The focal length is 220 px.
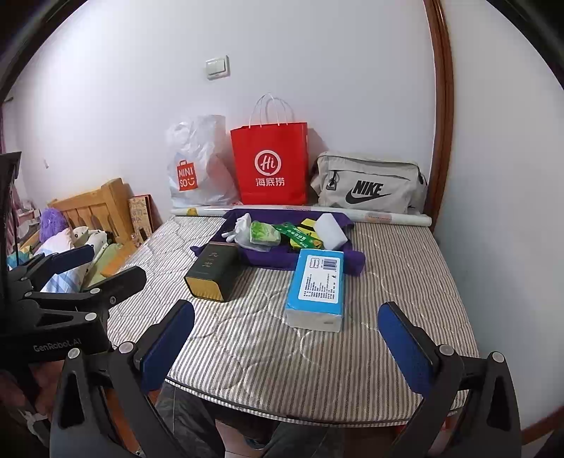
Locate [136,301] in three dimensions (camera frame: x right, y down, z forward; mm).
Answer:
(-354, 145, 410)

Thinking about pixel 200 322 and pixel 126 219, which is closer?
pixel 200 322

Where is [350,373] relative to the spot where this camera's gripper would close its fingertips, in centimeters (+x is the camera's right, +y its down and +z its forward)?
(9.8, 17.0, 15.0)

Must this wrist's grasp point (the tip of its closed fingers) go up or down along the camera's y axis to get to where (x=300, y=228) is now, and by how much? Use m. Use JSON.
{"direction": "up", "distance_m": 0.065}

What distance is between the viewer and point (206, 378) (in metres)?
0.28

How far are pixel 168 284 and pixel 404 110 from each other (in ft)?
2.95

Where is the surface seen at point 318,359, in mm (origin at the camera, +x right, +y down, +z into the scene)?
(50, 191, 308)

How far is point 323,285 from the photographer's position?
1.180 ft

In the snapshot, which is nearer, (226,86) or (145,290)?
(145,290)

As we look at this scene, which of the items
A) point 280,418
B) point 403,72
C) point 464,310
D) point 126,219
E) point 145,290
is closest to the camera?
point 280,418

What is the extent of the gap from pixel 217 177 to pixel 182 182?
0.423 ft

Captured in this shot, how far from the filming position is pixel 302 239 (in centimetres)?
50.6

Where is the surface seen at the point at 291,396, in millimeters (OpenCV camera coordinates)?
(7, 229, 257)

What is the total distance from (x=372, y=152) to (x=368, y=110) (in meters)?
0.16

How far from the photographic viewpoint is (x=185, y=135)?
60.2 centimetres

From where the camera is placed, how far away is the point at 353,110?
61.8 cm

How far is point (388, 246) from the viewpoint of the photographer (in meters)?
0.53

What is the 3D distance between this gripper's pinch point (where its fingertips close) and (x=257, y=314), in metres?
0.28

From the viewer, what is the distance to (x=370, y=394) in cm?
24.5

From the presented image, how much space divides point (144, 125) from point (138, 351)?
1.04 meters

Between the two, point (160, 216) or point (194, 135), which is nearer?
point (194, 135)

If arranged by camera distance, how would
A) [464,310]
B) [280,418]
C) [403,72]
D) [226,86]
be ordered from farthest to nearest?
[226,86] → [403,72] → [464,310] → [280,418]

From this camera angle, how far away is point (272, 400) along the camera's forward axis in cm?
25.3

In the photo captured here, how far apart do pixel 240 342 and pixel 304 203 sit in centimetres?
50.6

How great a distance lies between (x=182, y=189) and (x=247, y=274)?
0.42m

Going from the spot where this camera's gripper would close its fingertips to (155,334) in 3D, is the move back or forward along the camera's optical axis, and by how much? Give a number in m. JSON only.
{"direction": "back", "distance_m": 0.054}

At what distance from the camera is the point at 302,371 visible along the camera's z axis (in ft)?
0.96
